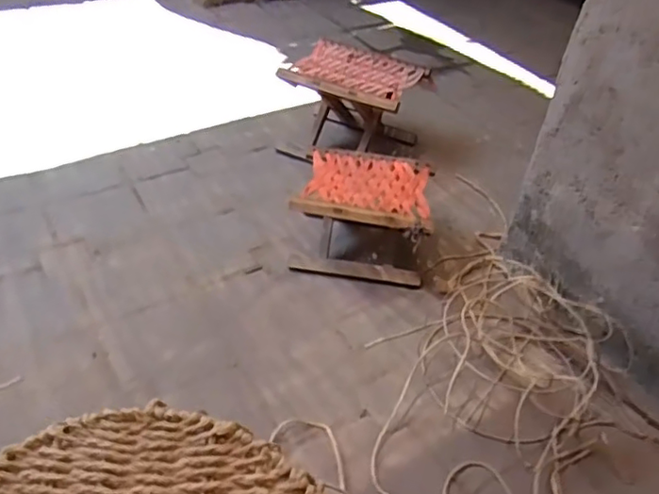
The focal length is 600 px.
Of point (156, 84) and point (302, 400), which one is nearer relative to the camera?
point (302, 400)

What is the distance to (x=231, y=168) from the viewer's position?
1604mm

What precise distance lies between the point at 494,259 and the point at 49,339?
36.87 inches

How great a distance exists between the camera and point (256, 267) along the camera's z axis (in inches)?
51.93

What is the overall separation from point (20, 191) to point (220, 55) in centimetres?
103.5

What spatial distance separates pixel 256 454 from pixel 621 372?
98.9cm

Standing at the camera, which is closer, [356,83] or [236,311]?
[236,311]

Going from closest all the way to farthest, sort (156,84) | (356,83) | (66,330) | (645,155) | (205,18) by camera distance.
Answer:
(645,155) < (66,330) < (356,83) < (156,84) < (205,18)

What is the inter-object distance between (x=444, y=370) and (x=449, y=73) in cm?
136.5

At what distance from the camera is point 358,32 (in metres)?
2.50

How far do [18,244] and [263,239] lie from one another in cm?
52.6

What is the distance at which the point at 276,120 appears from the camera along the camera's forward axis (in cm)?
180.8

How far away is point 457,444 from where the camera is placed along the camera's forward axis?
3.352ft

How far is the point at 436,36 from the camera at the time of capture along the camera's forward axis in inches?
99.80

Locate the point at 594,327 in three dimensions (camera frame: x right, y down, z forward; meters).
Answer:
(0.516, 0.157, 1.177)

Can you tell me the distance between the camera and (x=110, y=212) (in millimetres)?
1395

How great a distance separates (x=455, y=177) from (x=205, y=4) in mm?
1468

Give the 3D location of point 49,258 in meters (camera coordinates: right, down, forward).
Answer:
(-0.598, 0.025, 1.289)

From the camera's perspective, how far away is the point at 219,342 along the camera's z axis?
1138 millimetres

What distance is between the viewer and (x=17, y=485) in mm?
369

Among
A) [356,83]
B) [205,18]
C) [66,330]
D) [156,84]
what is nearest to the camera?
[66,330]

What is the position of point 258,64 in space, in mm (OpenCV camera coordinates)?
(-254, -656, 2173)

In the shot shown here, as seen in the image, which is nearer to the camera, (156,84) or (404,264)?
(404,264)
